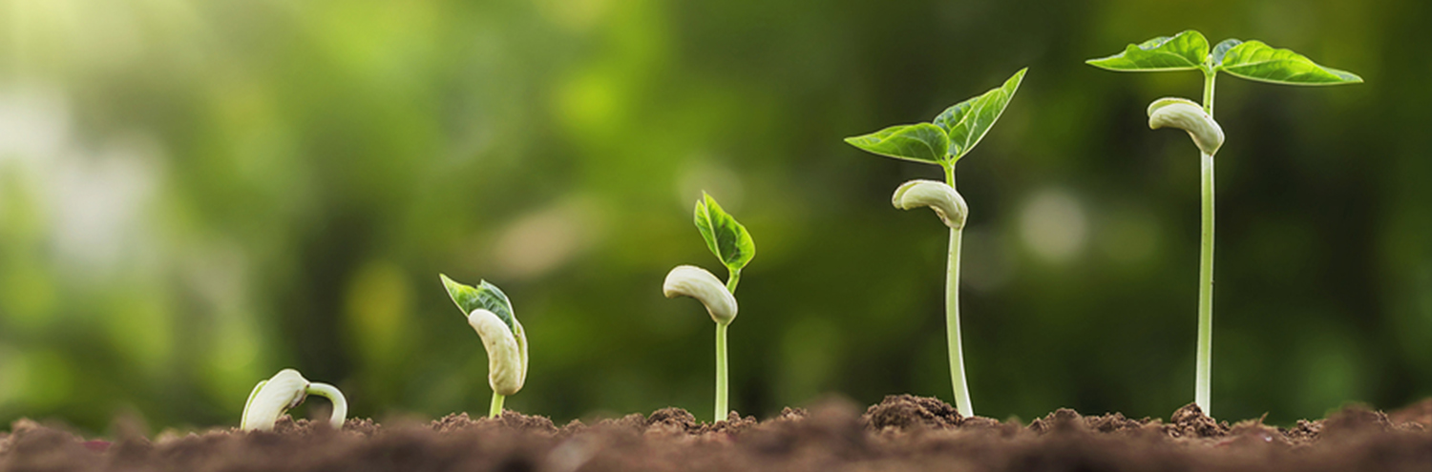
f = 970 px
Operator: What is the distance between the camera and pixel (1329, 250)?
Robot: Depth: 0.338 m.
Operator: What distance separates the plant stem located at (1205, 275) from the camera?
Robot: Depth: 0.238 m.
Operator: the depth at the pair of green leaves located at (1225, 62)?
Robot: Somewhere near 0.233 m.
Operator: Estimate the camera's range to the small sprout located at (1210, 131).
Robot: Close to 0.230 m.
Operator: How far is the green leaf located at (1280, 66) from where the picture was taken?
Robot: It's about 0.233 m away.
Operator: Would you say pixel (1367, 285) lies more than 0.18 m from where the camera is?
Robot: yes
